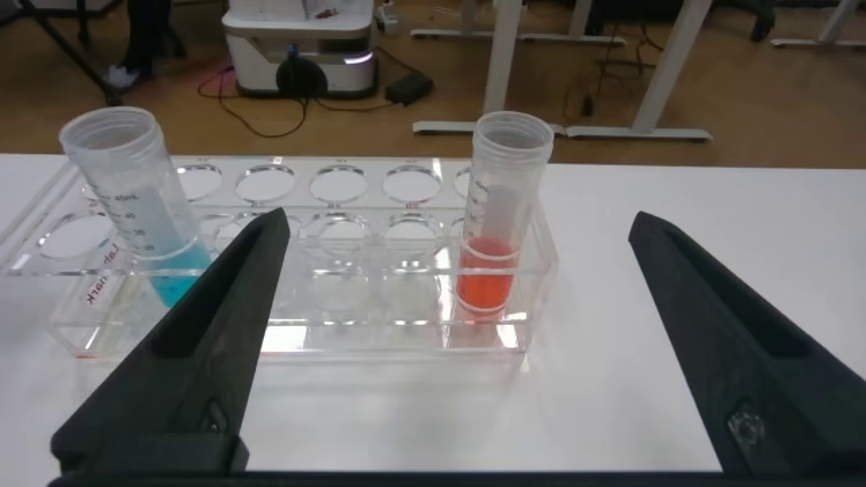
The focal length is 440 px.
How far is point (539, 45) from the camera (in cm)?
233.8
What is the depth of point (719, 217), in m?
0.31
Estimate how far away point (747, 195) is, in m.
0.33
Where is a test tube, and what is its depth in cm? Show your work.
Location: (112, 141)
Opposite edges: (111, 220), (178, 176)
Size in the image = sqrt((178 - 111)^2 + (220 - 176)^2) = 80 px
Real size ≈ 2.9 cm
Depth = focal length * real size / size in the image = 440 * 2.9 / 80 = 15.9 cm
